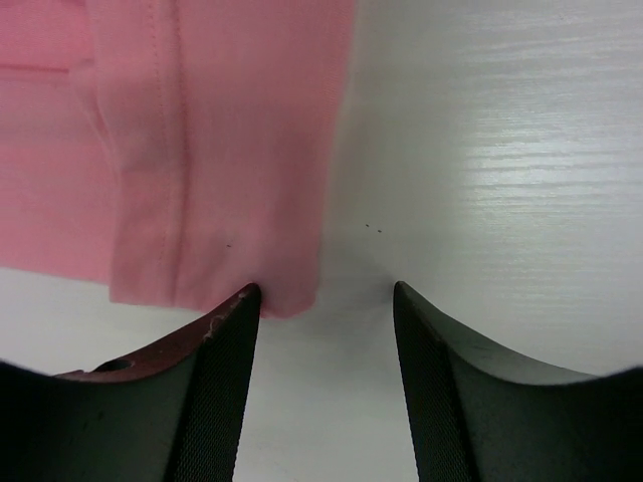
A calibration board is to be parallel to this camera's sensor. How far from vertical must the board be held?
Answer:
64°
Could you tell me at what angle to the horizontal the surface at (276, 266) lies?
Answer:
5°
